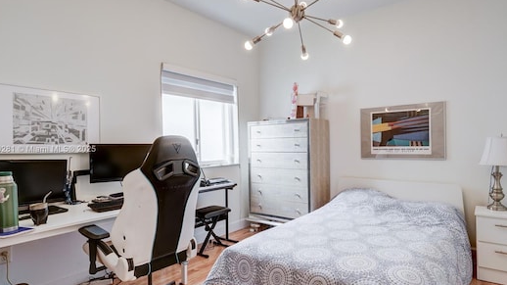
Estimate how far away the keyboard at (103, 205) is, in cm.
221.3
